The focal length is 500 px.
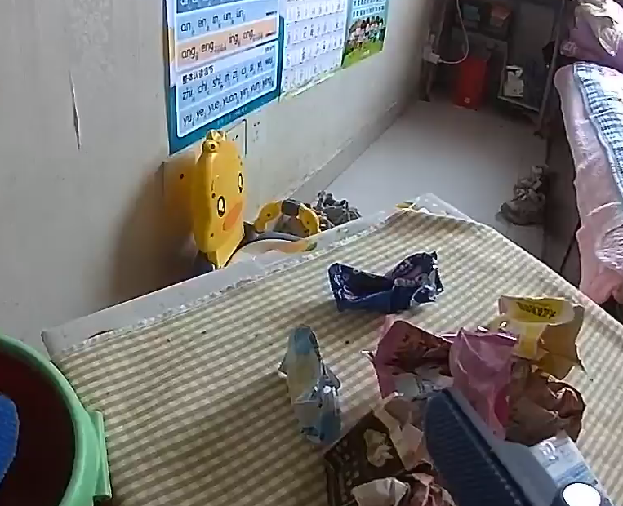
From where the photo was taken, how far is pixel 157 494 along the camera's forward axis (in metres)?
0.306

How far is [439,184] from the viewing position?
5.768ft

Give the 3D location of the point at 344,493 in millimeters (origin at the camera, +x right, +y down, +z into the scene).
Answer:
(27, 159, 308)

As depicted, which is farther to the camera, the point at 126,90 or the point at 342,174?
the point at 342,174

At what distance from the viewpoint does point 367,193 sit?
1630 millimetres

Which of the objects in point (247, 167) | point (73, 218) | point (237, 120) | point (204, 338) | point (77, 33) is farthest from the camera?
point (247, 167)

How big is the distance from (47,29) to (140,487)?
1.697 ft

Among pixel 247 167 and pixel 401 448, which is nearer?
pixel 401 448

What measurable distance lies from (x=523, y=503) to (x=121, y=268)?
0.820m

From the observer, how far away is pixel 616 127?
42.20 inches

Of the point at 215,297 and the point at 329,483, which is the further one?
the point at 215,297

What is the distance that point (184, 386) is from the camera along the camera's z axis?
0.385 meters

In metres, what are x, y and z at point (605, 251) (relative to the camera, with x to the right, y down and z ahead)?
(0.436, -0.002, 0.648)

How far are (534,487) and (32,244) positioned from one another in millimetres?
676

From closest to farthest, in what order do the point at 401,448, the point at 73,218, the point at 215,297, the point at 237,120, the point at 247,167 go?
1. the point at 401,448
2. the point at 215,297
3. the point at 73,218
4. the point at 237,120
5. the point at 247,167

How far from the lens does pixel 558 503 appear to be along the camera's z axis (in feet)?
0.232

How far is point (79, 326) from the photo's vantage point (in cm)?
42.1

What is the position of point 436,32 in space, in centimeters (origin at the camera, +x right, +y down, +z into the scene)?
(67.4, -111.0, 234.6)

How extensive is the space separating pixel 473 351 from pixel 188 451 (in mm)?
212

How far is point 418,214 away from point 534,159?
1.746 metres

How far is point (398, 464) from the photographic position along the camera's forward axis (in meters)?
0.296

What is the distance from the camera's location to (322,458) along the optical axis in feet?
1.147
